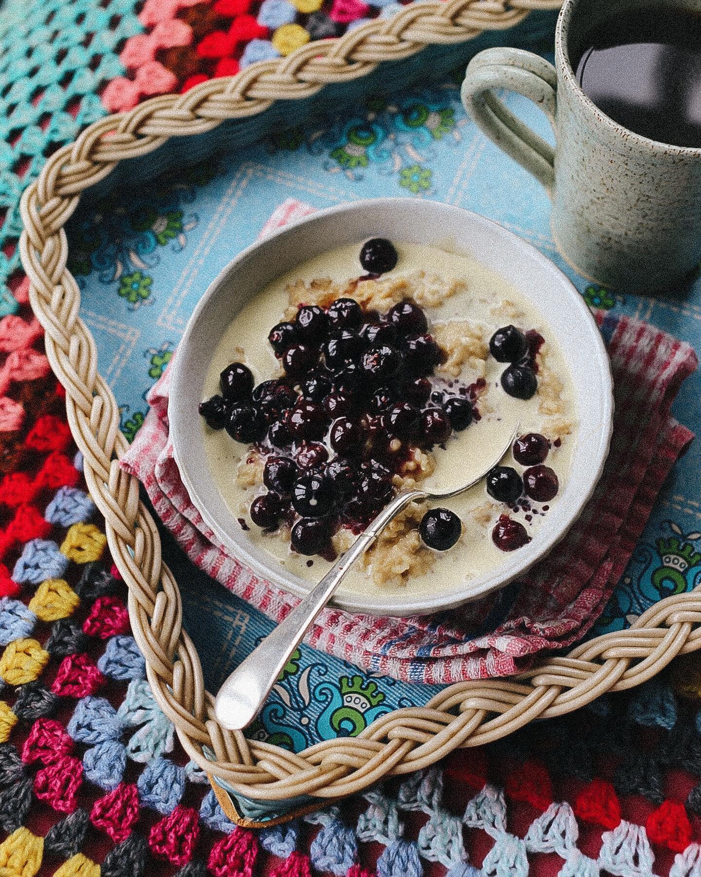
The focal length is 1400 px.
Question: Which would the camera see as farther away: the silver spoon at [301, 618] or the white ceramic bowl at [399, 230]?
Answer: the white ceramic bowl

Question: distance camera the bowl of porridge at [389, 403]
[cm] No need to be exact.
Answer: roughly 54 centimetres

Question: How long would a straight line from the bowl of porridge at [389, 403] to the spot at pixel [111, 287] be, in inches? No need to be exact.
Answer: roughly 6 inches

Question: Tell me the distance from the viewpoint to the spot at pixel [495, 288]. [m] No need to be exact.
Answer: roughly 0.57 metres

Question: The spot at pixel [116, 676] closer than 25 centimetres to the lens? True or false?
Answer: false

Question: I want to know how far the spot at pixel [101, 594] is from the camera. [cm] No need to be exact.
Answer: roughly 57 centimetres

